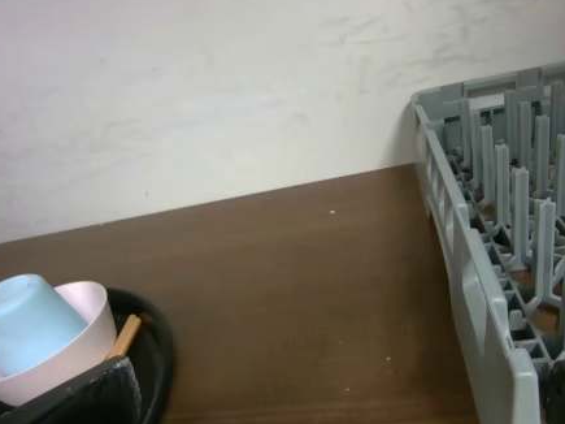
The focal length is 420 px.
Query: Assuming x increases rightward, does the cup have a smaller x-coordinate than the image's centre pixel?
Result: Yes.
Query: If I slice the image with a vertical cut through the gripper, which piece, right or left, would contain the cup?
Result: Left.
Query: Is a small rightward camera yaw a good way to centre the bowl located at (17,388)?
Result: No.
